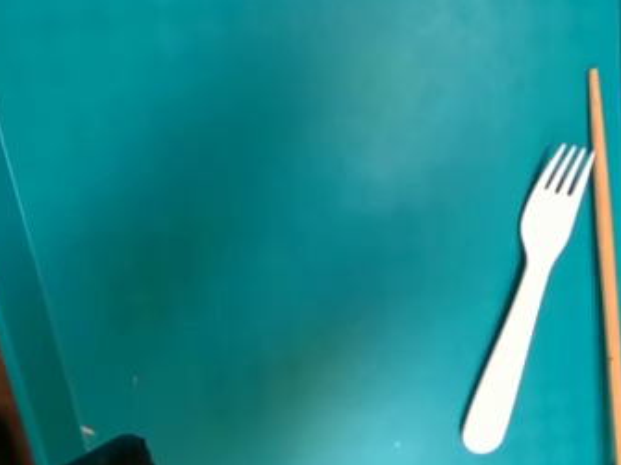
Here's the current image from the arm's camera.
**Question:** depth from camera for point x=251, y=189
Roughly is fine. Tell me briefly.
**Answer:** Looking through the camera, point x=251, y=189 is about 277mm away.

**Question:** Guess how far point x=62, y=441 is from the lens. Roughly is fine. Tell me briefly.
**Answer:** Point x=62, y=441 is at a depth of 295mm.

**Question:** Is point x=436, y=295 less than 360mm from the camera? Answer yes or no.
**Answer:** yes

**Question:** Camera-to-point x=202, y=245 range? Roughly is fine. Tell me briefly.
**Answer:** In camera coordinates, point x=202, y=245 has a depth of 283mm.

**Question:** What depth does the camera see point x=310, y=138 at? Roughly is fine. Tell me briefly.
**Answer:** The range from the camera to point x=310, y=138 is 272mm.

**Question:** Distance of point x=436, y=295 relative to point x=62, y=441? Roughly is fine. Tell me briefly.
**Answer:** The 3D distance between point x=62, y=441 and point x=436, y=295 comes to 184mm.

**Question:** Could you estimate how far point x=162, y=43 is from the camera? Roughly is fine. Tell me briefly.
**Answer:** Point x=162, y=43 sits 267mm from the camera.

**Question:** depth from camera for point x=304, y=36
Roughly is fine. Tell me briefly.
**Answer:** Measured from the camera, point x=304, y=36 is 264mm away.

